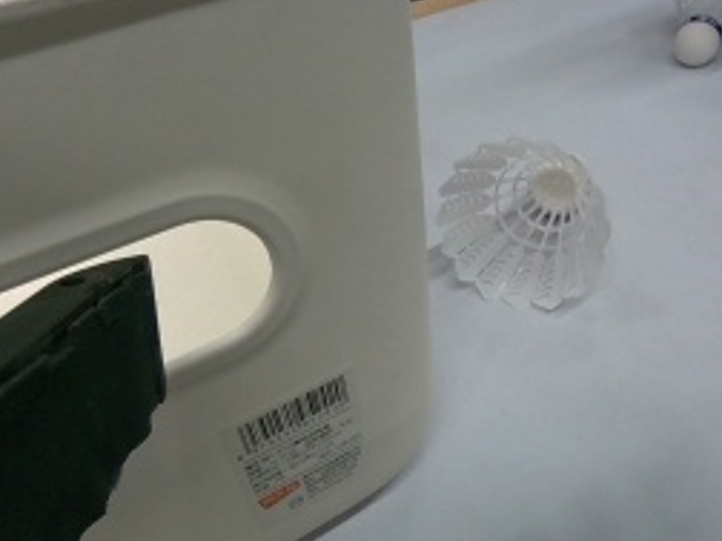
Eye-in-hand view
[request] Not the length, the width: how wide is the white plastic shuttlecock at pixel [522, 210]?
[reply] Around 6.6cm, I'd say.
